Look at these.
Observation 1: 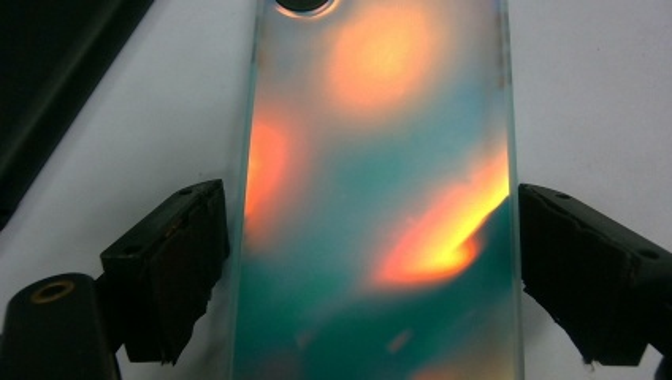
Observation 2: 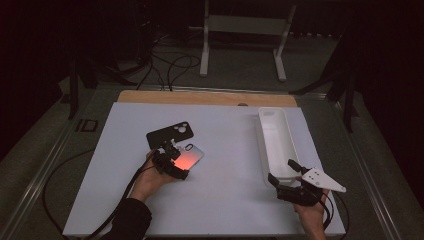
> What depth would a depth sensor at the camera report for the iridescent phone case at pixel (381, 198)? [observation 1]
approximately 3.2 inches
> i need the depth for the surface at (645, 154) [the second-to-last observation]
approximately 4.0 inches
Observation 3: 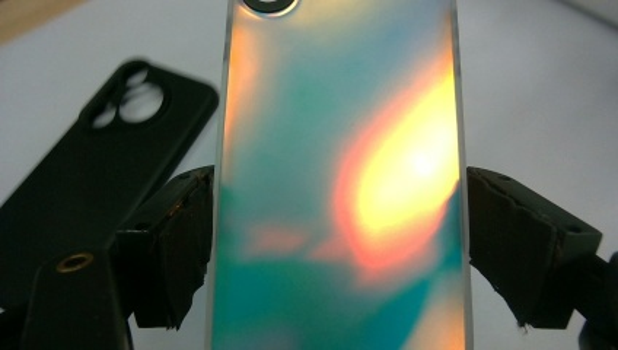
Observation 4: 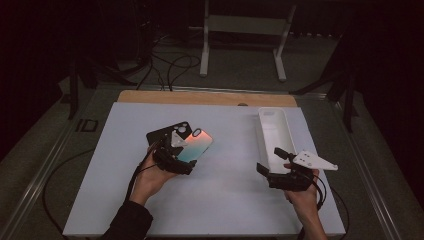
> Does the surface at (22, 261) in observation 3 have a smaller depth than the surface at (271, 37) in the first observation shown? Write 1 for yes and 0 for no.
0
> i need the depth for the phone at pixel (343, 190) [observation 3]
approximately 3.2 inches
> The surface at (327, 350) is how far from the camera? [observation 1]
approximately 3.1 inches
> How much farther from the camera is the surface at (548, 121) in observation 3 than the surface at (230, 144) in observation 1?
3.8 inches
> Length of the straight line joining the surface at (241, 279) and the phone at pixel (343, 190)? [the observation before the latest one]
approximately 1.3 inches
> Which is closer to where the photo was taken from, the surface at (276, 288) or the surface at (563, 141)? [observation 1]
the surface at (276, 288)
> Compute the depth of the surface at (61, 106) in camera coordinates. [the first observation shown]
approximately 3.9 inches
